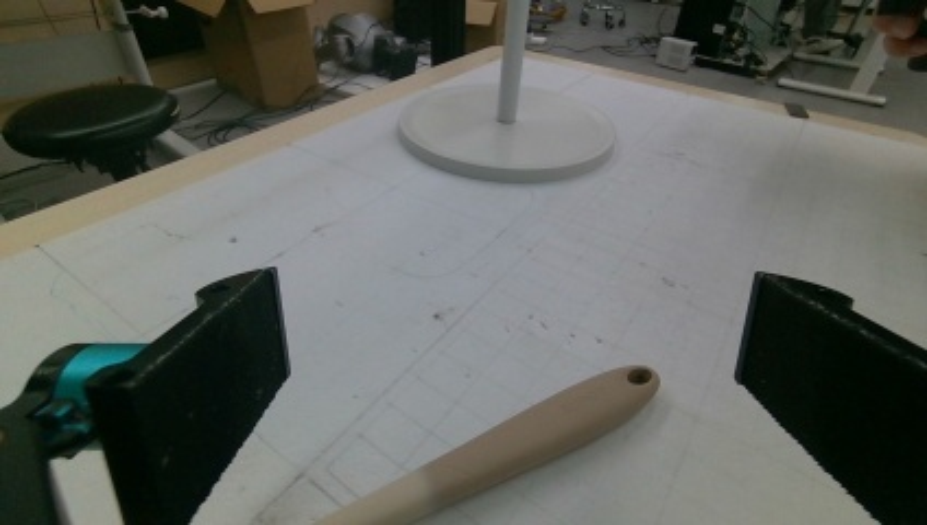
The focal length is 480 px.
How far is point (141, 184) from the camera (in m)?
0.367
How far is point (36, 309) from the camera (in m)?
0.258
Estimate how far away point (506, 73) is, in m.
0.430
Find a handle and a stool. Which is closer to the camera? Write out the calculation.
Handle: pixel (591, 410), depth ≈ 20.5 cm
Stool: pixel (90, 125), depth ≈ 92.9 cm
Comparison: 20.5 < 92.9
Closer to the camera: handle
